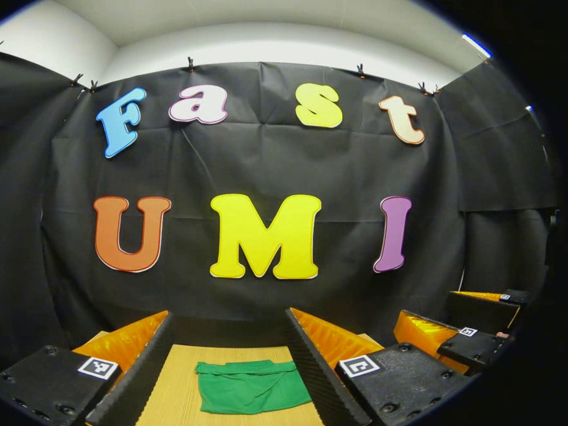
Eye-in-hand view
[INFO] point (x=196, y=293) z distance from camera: 20.5 in
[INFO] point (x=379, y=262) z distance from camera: 24.9 in
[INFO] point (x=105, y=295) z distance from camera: 17.2 in
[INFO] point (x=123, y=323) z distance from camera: 17.6 in
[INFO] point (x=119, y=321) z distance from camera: 17.5 in
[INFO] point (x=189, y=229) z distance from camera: 20.7 in
